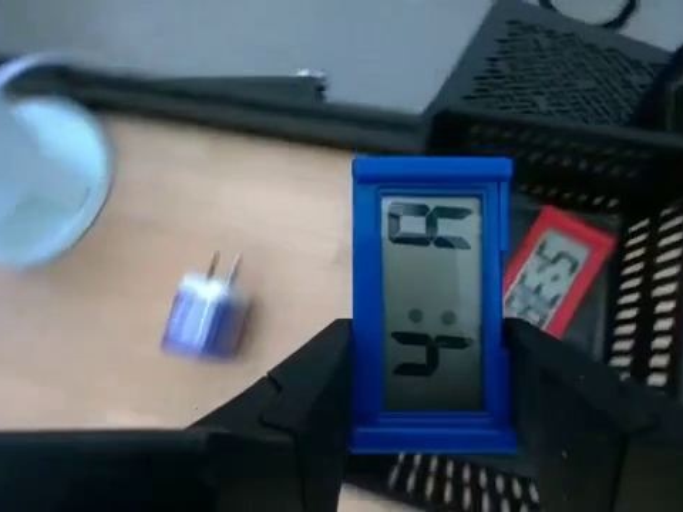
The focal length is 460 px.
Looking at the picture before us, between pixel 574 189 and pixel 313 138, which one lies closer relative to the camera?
pixel 574 189

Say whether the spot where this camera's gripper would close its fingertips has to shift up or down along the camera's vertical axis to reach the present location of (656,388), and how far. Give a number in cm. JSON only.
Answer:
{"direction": "down", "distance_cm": 3.3}

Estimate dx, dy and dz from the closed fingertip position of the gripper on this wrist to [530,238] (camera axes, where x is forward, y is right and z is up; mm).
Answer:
(104, 69, 27)

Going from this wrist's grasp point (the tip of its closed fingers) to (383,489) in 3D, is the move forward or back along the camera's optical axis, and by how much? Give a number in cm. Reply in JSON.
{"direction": "forward", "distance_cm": 6.2}

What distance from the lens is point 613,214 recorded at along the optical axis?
21.3 centimetres

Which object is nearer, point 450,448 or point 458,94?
point 450,448

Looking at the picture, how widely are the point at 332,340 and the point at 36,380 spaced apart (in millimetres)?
236

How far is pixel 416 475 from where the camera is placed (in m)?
0.182

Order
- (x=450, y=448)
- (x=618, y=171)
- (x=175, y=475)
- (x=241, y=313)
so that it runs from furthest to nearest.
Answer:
(x=241, y=313), (x=618, y=171), (x=450, y=448), (x=175, y=475)

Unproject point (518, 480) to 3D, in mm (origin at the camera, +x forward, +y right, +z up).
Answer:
(190, 76, -95)

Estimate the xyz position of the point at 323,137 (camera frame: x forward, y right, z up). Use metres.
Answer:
(0.247, -0.009, 0.063)

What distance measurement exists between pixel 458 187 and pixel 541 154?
11.8 centimetres

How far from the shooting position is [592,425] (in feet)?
0.207

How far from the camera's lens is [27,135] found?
0.742 feet

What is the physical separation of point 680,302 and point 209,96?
0.250 meters

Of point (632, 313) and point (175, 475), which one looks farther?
point (632, 313)

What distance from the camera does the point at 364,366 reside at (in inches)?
3.82

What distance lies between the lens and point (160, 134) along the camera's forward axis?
0.287 meters

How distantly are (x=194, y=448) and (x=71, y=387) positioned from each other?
0.258 meters

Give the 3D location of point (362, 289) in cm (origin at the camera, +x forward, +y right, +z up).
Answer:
(9.8, 0.5, -0.7)

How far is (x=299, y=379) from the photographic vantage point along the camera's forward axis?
0.245 feet

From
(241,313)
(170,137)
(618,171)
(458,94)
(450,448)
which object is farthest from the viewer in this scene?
(170,137)

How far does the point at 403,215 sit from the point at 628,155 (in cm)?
13.5

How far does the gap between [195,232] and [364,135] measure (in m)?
0.108

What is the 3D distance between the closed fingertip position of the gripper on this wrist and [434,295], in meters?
0.014

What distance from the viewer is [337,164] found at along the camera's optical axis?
10.13 inches

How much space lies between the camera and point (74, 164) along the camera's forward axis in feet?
0.869
